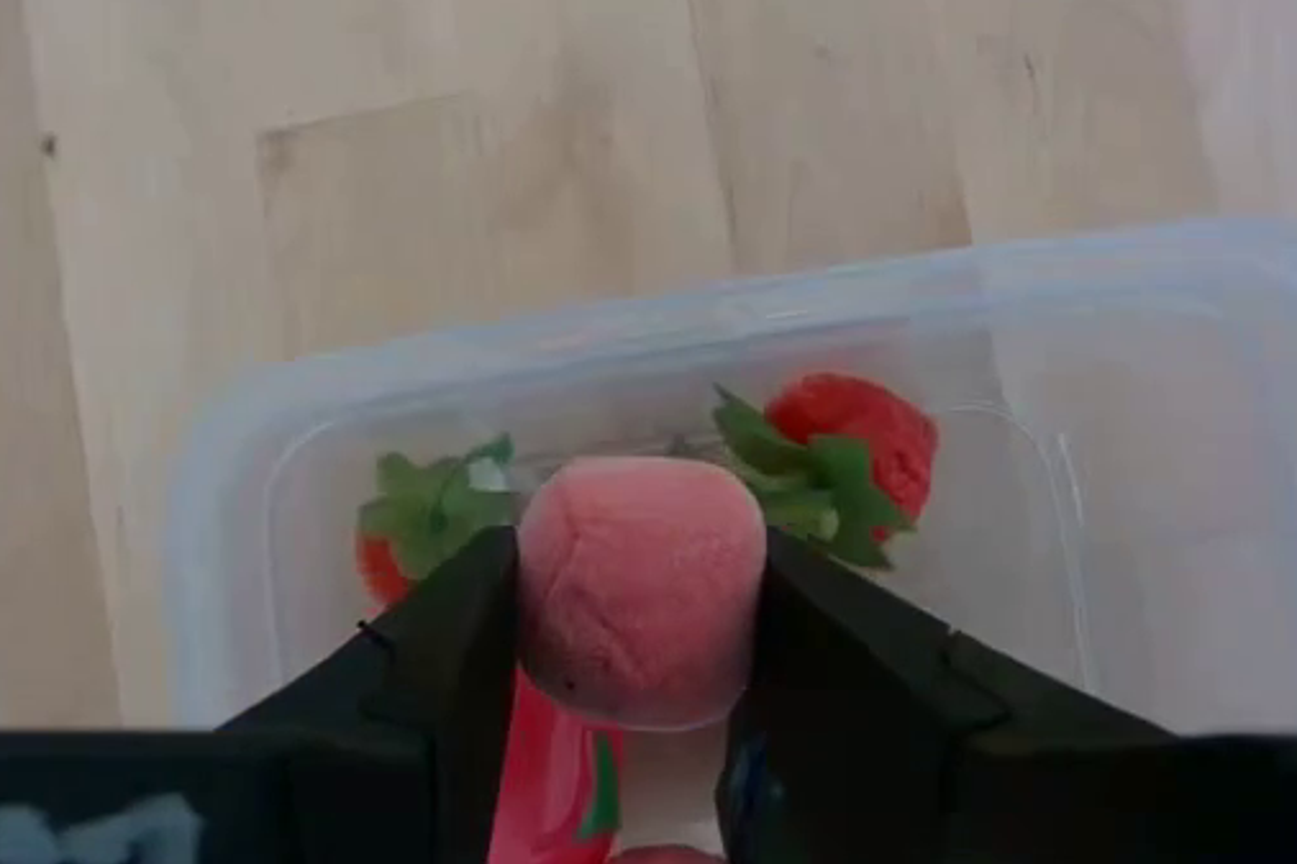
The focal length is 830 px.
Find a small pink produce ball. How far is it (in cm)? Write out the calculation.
Position in the image: (639, 529)
Opposite edges: (642, 457), (642, 726)
Apparent span = 726 - 457 = 269 px
Real span ≈ 3.0 cm
Distance = focal length × real span / apparent span = 830 × 3.0 / 269 = 9.3 cm
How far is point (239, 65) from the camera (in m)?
0.176
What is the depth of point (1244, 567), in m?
0.159
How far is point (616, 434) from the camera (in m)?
0.168
